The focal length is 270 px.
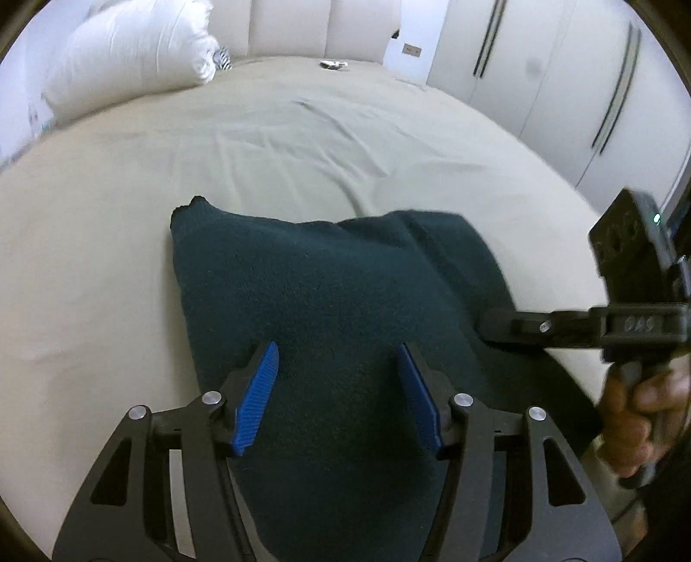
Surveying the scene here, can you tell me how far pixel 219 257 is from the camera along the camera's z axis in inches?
6.04

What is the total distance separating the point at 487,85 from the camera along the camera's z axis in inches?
52.85

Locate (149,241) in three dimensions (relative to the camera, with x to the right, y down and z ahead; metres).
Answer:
(-0.163, -0.034, 0.185)

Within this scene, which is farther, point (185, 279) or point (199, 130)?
point (199, 130)

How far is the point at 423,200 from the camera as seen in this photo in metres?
0.28

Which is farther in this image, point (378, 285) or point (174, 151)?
point (174, 151)

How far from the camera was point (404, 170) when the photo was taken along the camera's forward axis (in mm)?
319

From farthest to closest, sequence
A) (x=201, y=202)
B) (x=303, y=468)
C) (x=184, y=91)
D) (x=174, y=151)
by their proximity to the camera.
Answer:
1. (x=184, y=91)
2. (x=174, y=151)
3. (x=201, y=202)
4. (x=303, y=468)

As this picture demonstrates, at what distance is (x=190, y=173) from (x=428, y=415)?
314 mm

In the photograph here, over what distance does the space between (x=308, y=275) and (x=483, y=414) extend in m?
0.11

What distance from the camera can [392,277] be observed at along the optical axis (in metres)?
0.16

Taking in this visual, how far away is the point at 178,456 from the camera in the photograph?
9.8 centimetres

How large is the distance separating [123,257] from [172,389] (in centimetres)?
12.8

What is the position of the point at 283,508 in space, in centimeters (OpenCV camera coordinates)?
(-2.4, 9.7, 8.1)

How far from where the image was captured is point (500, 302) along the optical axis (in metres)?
0.17

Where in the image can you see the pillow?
(130, 52)

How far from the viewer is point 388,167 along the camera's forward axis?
31.8 cm

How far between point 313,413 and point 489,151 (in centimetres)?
59.9

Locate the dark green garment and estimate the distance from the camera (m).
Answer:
[328,303], 0.142 m

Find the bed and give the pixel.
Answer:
[108,260]
